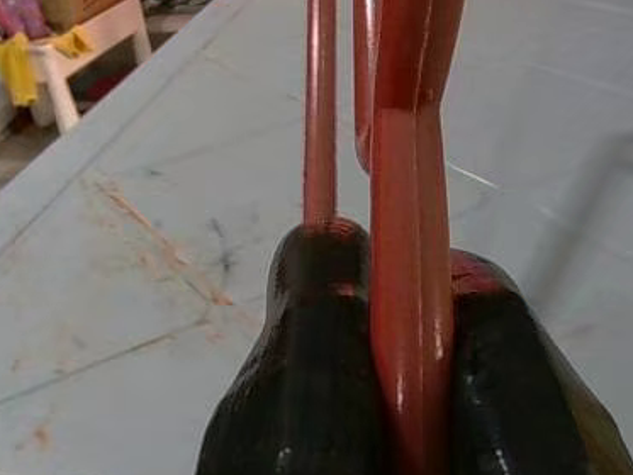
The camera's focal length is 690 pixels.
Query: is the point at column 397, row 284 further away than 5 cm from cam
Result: yes
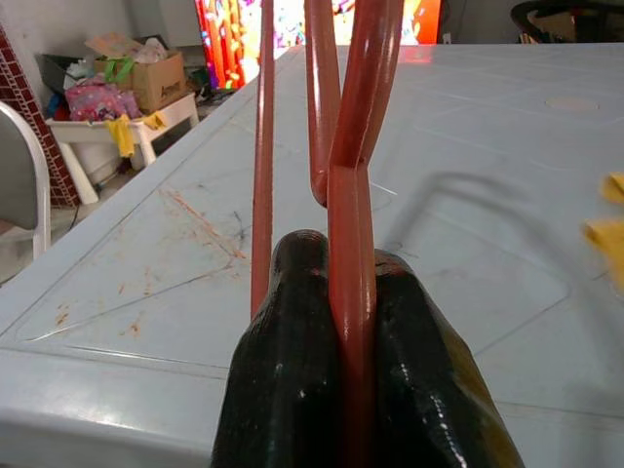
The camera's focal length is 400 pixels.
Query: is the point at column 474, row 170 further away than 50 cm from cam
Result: no
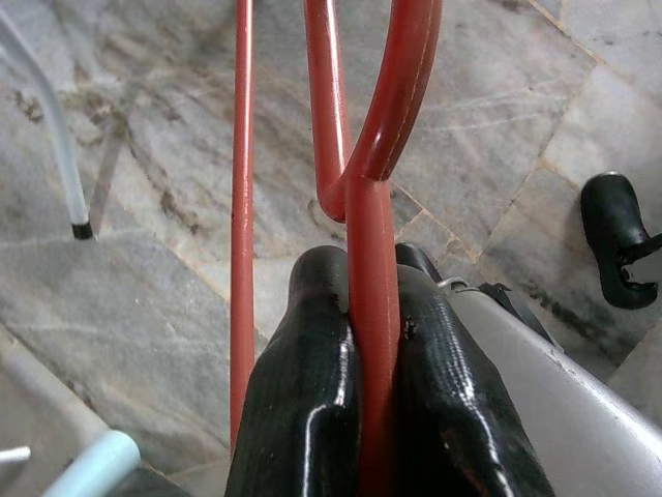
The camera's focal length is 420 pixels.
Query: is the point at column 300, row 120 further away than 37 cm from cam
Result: yes
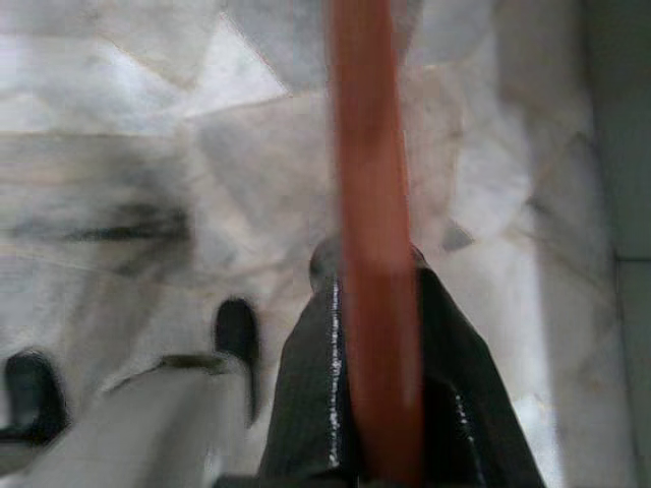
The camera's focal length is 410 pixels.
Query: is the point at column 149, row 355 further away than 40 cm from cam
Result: yes
